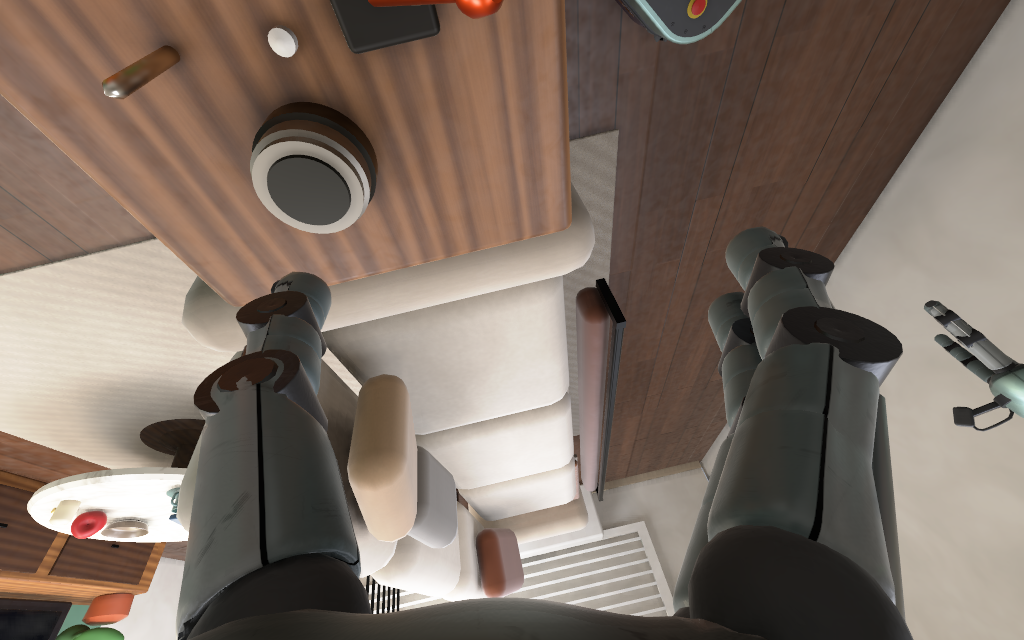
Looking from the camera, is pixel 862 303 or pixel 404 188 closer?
pixel 404 188

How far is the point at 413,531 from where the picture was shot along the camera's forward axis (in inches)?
45.57

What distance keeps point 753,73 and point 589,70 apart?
1.949 ft

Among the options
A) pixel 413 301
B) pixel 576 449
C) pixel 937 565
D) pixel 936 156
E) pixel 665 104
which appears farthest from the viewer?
pixel 576 449

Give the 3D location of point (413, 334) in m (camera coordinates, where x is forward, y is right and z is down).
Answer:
(1.096, -0.291, 0.043)

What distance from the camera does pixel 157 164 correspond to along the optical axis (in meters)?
0.475

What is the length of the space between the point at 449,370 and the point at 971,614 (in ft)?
9.374

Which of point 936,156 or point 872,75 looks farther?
point 936,156

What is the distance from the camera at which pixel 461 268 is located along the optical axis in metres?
0.778

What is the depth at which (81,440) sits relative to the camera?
210.6 centimetres

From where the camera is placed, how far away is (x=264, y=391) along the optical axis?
0.074 metres

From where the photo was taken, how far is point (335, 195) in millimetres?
454

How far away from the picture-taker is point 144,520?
2.021m

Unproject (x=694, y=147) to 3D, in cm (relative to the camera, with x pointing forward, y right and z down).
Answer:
(144.5, 71.0, -67.1)

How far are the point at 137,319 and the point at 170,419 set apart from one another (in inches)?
33.94

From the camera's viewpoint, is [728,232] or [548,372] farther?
[728,232]

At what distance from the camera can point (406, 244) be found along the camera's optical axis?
2.062 feet

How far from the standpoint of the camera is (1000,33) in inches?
50.74

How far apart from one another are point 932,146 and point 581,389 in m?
1.784

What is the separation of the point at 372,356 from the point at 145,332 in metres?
1.270

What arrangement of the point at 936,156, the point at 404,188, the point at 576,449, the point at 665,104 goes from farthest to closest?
the point at 576,449
the point at 936,156
the point at 665,104
the point at 404,188

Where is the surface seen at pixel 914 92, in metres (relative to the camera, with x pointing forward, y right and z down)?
(1.435, 1.555, -0.879)

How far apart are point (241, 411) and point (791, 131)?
196.6 cm
